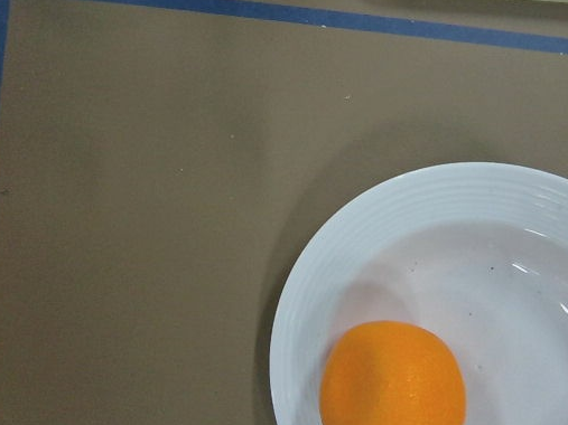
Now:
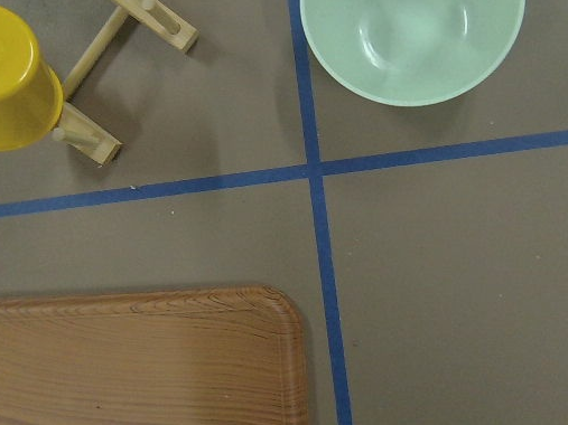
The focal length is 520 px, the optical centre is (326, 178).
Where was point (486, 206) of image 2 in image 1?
[191, 69]
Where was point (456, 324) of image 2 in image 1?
[125, 192]
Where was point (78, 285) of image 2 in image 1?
out of view
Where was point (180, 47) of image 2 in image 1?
out of view
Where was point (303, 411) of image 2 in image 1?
out of view
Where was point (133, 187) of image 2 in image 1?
out of view
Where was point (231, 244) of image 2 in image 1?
out of view
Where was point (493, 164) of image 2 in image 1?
[210, 25]
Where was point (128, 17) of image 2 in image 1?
out of view
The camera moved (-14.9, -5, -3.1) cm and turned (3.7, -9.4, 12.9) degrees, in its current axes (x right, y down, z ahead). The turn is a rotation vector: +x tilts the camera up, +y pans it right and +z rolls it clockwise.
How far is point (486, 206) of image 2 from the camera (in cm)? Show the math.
Same point in image 1: (191, 69)
Lens distortion: small
Without the rotation = (191, 69) rotated by (-3.7, 9.4, -12.9) degrees = (263, 128)
Disparity in x = 263 - 486 = -223 px
Pixels from centre = 263 - 326 = -63 px
Depth = (focal length · move right - pixels from centre · move ahead) / disparity = (520 · (-14.9) - (-63) · (-3.1)) / (-223) = (-7748 - 195.3) / (-223) = -7943.3 / (-223) = 35.6 cm
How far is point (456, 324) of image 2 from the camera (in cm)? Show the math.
Same point in image 1: (125, 192)
Lens distortion: small
Without the rotation = (125, 192) rotated by (-3.7, 9.4, -12.9) degrees = (228, 258)
Disparity in x = 228 - 456 = -228 px
Pixels from centre = 228 - 326 = -98 px
Depth = (focal length · move right - pixels from centre · move ahead) / disparity = (520 · (-14.9) - (-98) · (-3.1)) / (-228) = (-7748 - 303.8) / (-228) = -8051.8 / (-228) = 35.3 cm
